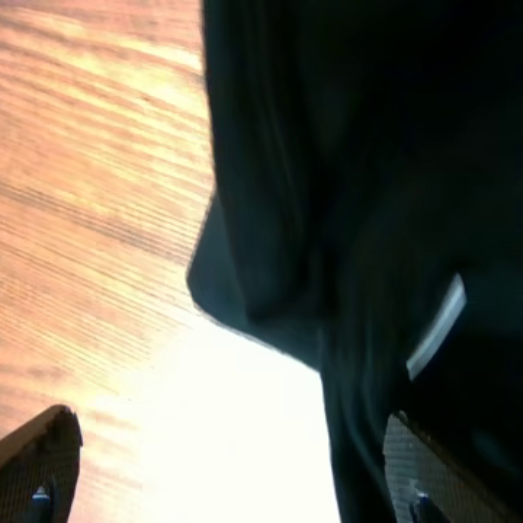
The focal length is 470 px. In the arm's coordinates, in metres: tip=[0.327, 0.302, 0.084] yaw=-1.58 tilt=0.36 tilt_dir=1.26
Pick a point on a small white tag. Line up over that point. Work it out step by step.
Small white tag: pixel (453, 302)
Going straight down, the gripper lands at: (312, 286)
Error right in the picture ≈ 0.048 m
Error up in the picture ≈ -0.002 m
Picture right, in the arm's axes = (cos(yaw), sin(yaw)) = (cos(-1.58), sin(-1.58)) = (-0.009, -1.000)
Picture up, in the arm's axes = (-sin(yaw), cos(yaw)) = (1.000, -0.009)
Move = error right * picture right + error up * picture up = 0.048 * (-0.009, -1.000) + (-0.002) * (1.000, -0.009) = (-0.002, -0.048) m
Target = tip + move = (0.327, 0.302) + (-0.002, -0.048) = (0.325, 0.254) m
Length of the move = sqrt((-0.002)^2 + (-0.048)^2) = 0.048 m
Already lined up (within 0.02 m)? 0.048 >= 0.02, so no
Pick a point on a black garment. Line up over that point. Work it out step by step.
Black garment: pixel (456, 137)
Going straight down, the gripper lands at: (312, 286)
Error right in the picture ≈ 0.042 m
Error up in the picture ≈ 0.053 m
Picture right, in the arm's axes = (cos(yaw), sin(yaw)) = (cos(-1.58), sin(-1.58)) = (-0.009, -1.000)
Picture up, in the arm's axes = (-sin(yaw), cos(yaw)) = (1.000, -0.009)
Move = error right * picture right + error up * picture up = 0.042 * (-0.009, -1.000) + 0.053 * (1.000, -0.009) = (0.053, -0.042) m
Target = tip + move = (0.327, 0.302) + (0.053, -0.042) = (0.380, 0.260) m
Length of the move = sqrt(0.053^2 + (-0.042)^2) = 0.068 m
Already lined up (within 0.02 m)? 0.068 >= 0.02, so no
